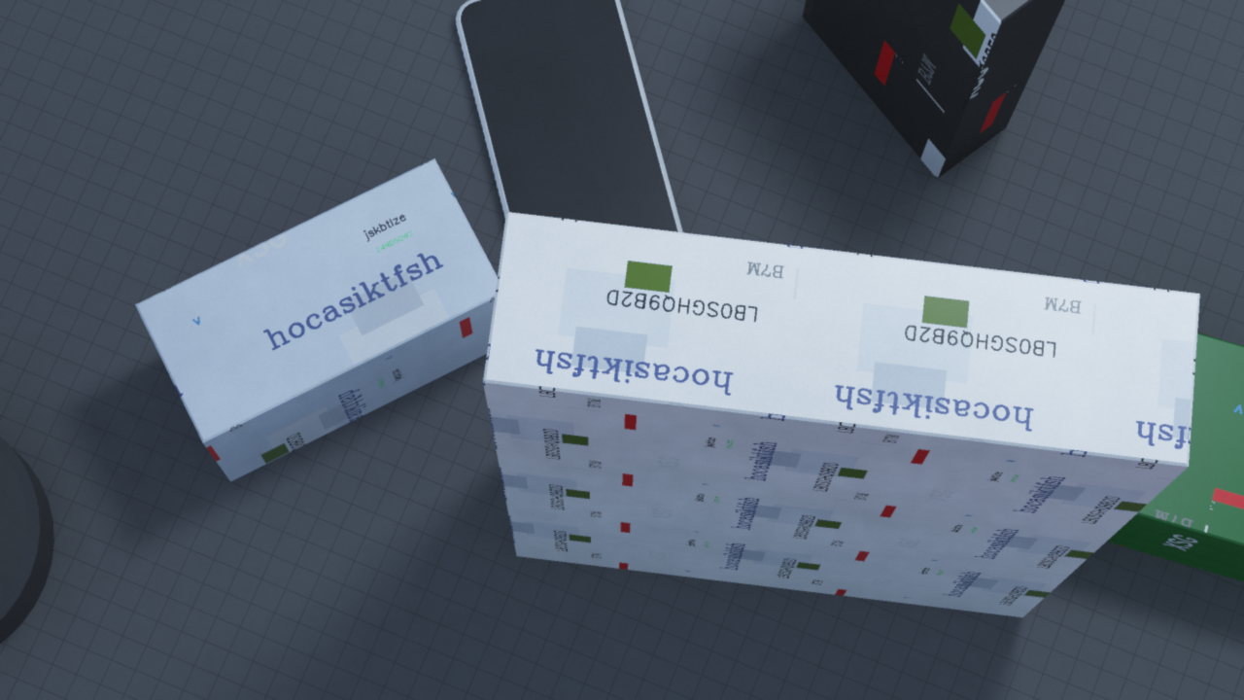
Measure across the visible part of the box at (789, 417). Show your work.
True size ≈ 20.6 cm
Edges: (483, 381), (1187, 464)
Size in pixels = √((1187 - 483)² + (464 - 381)²) = 709 px
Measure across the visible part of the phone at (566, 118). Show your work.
True size ≈ 7.0 cm
Edges: (485, 139), (646, 98)
Size in pixels = √((646 - 485)² + (139 - 98)²) = 166 px
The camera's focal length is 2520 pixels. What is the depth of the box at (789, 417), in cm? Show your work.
Depth = focal length · true size / size in pixels = 2520 · 20.6 / 709 = 73.2 cm
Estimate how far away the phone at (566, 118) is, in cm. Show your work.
Depth = focal length · true size / size in pixels = 2520 · 7.0 / 166 = 106.3 cm
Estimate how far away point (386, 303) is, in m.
0.972
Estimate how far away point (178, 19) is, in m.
1.081
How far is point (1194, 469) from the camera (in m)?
0.973
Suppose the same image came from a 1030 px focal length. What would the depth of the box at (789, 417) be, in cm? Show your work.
Depth = focal length · true size / size in pixels = 1030 · 20.6 / 709 = 29.9 cm
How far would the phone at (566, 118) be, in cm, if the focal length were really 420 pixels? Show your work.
Depth = focal length · true size / size in pixels = 420 · 7.0 / 166 = 17.7 cm
